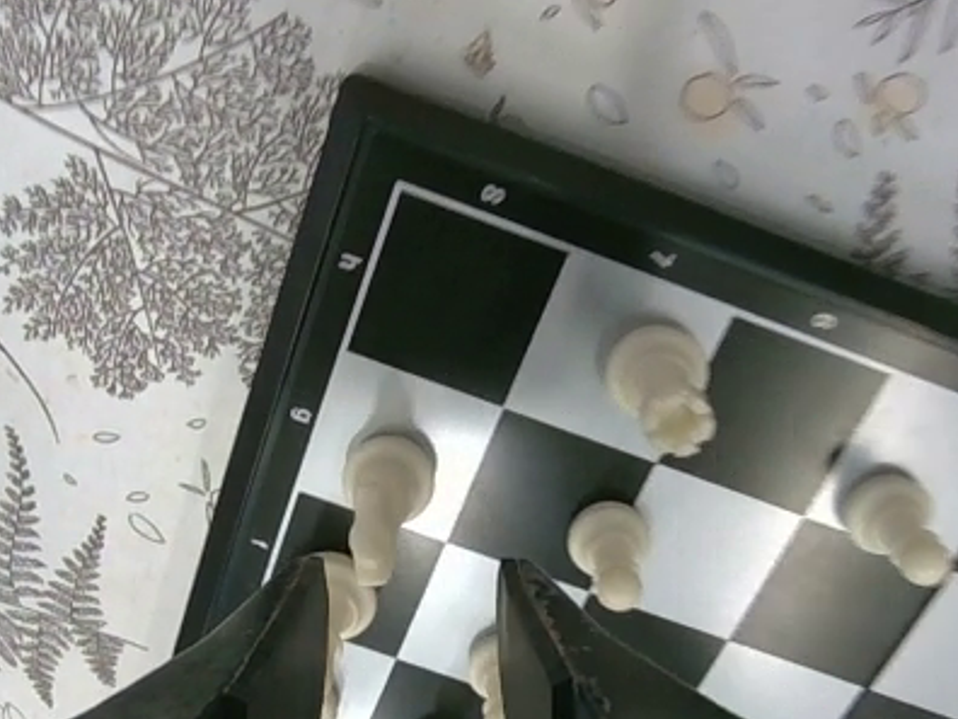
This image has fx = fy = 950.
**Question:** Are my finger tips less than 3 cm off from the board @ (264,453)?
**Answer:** no

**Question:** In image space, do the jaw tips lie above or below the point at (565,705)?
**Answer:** above

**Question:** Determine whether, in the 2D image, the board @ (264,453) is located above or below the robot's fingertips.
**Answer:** above

